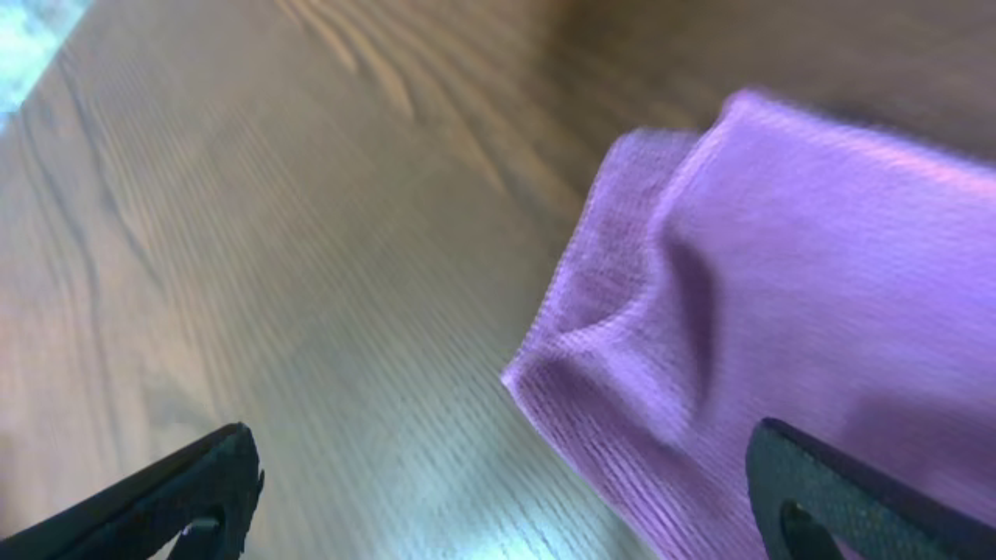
Query: Tell me how the hand must move, in its own frame, to be at the purple cloth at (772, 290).
Result: 3.1 inches to the right, then 0.4 inches up, then 2.2 inches forward
